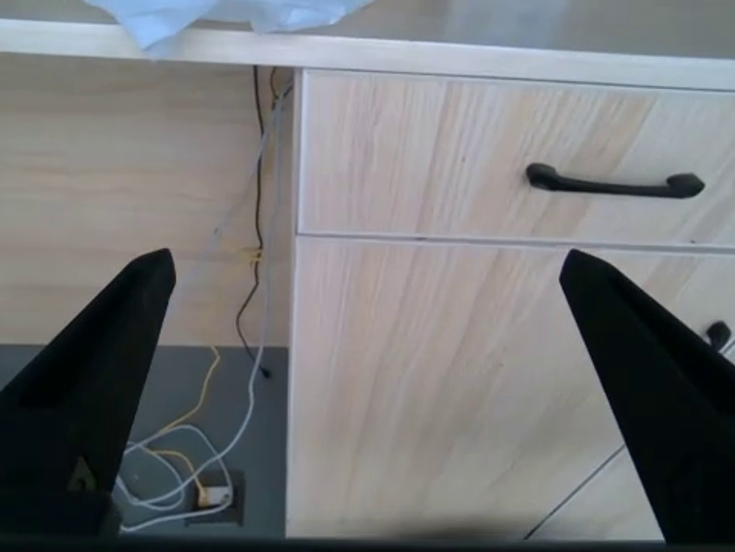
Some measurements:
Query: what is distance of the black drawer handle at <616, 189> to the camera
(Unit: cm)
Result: 34.7 cm
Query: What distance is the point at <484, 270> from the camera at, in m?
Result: 0.417 m
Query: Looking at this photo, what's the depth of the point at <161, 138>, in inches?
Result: 33.9 in
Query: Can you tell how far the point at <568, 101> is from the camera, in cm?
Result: 31.6 cm
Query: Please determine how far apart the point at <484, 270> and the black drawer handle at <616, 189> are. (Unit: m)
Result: 0.111 m
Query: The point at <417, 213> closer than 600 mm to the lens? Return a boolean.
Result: true
